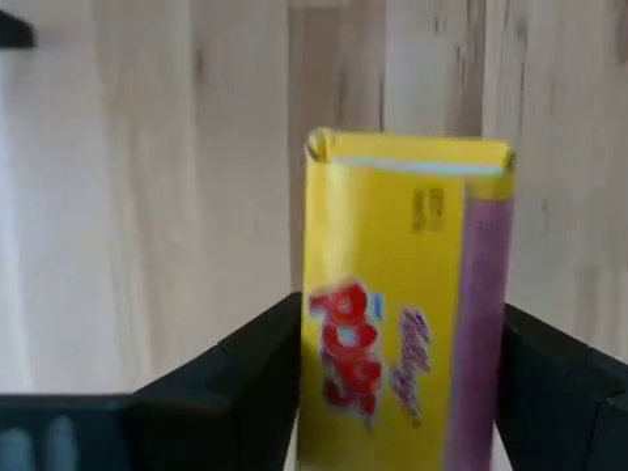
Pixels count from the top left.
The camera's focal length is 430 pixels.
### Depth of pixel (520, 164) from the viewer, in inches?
About 7.3 in.

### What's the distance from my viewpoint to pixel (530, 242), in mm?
About 188 mm.

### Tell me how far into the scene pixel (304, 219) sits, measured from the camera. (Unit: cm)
About 20.1 cm.

